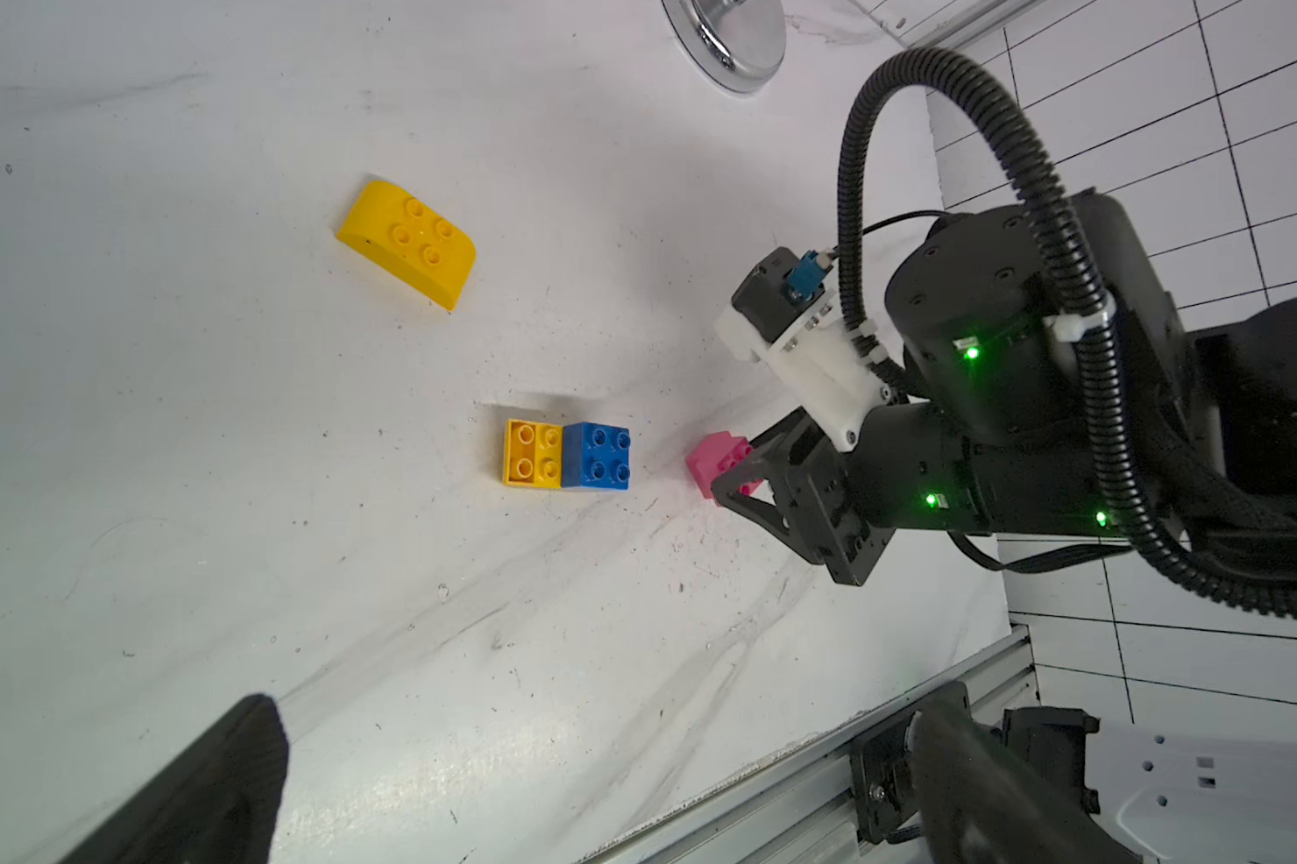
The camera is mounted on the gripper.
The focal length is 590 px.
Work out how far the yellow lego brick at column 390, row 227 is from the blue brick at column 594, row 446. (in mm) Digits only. 141
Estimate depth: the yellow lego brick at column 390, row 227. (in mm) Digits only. 279
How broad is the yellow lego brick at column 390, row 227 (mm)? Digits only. 35
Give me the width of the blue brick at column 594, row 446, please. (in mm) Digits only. 36
